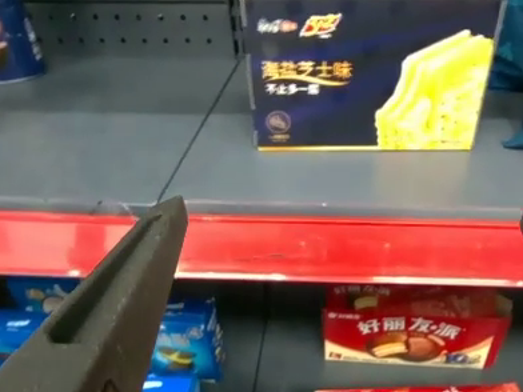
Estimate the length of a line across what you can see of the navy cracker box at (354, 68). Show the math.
Physical size ≈ 16.5 cm
Edge pixels: (247, 68), (488, 68)
Apparent size = 488 − 247 = 241 px
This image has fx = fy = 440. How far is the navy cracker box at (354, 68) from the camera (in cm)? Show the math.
Depth = focal length × physical size / apparent size = 440 × 16.5 / 241 = 30.1 cm
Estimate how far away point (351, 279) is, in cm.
27.3
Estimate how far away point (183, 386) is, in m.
0.472
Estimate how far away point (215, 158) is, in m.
0.321
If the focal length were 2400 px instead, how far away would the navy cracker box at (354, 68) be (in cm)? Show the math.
Depth = focal length × physical size / apparent size = 2400 × 16.5 / 241 = 164.3 cm
